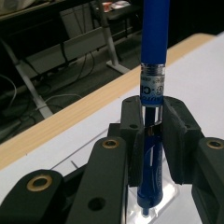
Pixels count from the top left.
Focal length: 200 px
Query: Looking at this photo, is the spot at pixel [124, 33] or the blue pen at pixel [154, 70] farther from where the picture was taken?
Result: spot at pixel [124, 33]
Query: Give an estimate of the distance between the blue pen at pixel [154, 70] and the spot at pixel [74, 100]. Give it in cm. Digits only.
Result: 155.6
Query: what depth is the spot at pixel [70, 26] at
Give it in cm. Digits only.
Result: 170.3
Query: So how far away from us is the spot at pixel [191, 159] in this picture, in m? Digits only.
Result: 0.074
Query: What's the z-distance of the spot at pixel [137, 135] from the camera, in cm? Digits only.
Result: 7.5
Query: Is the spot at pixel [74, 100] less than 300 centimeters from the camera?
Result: Yes.
